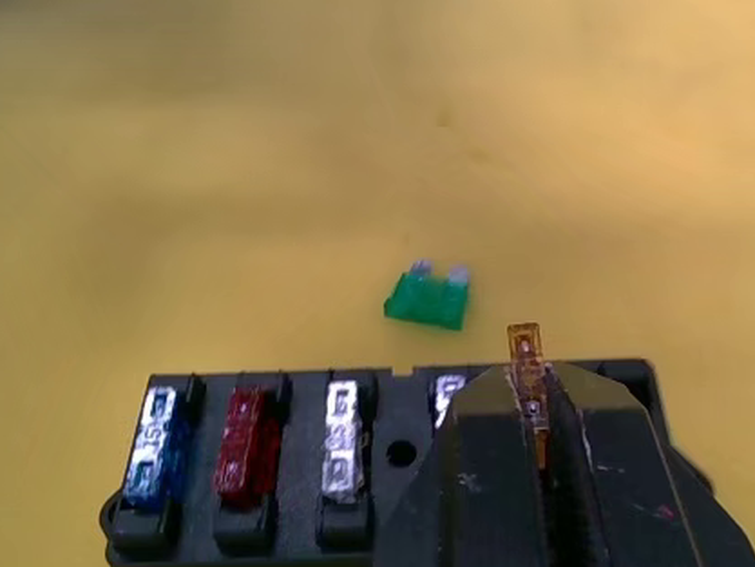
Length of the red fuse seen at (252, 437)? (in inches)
0.7 inches
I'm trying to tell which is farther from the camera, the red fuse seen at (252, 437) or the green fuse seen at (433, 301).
the green fuse
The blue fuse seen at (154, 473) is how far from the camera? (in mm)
110 millimetres
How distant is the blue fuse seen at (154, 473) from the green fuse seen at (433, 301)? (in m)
0.075 metres
